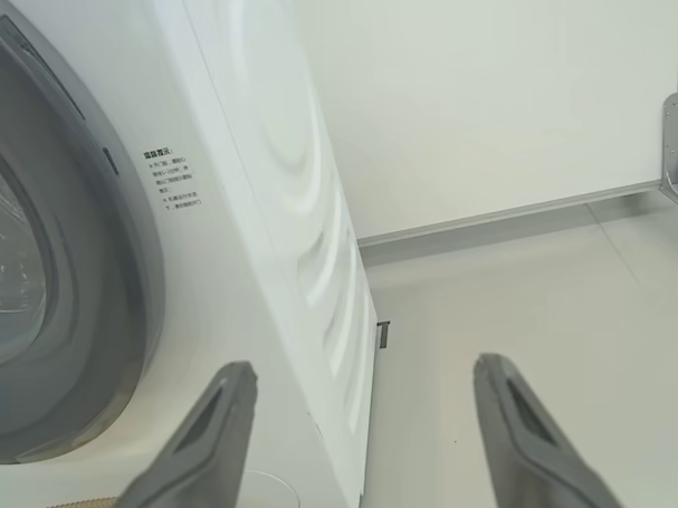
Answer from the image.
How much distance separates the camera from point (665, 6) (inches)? 36.0
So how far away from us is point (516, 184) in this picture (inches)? 42.0
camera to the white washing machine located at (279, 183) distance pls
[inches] 20.9
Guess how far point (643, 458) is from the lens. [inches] 23.8
